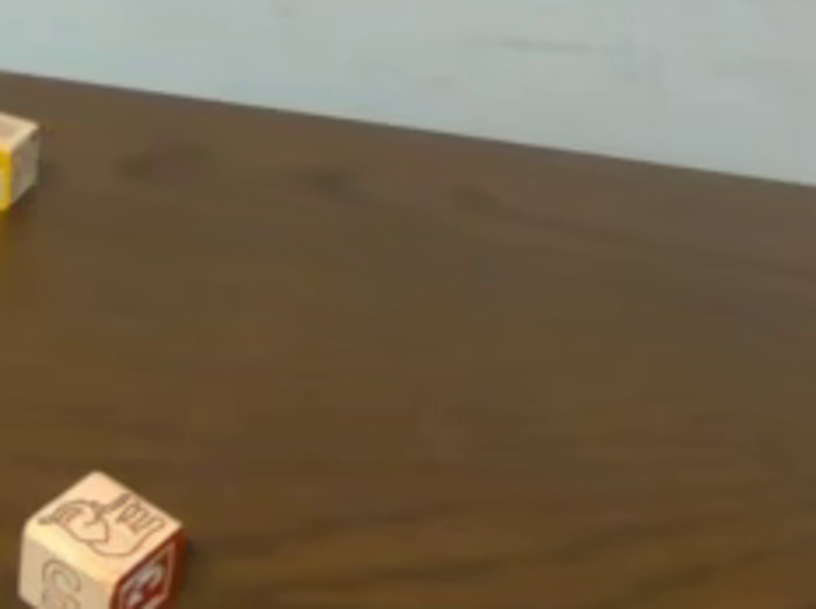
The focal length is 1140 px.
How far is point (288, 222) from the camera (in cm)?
51.8
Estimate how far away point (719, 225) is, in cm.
60.3
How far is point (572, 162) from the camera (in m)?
0.64
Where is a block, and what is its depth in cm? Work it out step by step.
Pixel: (103, 540)
Edges: (37, 514), (159, 603)
Size in pixels = √((159 − 37)² + (603 − 514)²) = 151 px
True size ≈ 4.1 cm
Distance = focal length × true size ÷ size in pixels = 1140 × 4.1 ÷ 151 = 31.0 cm
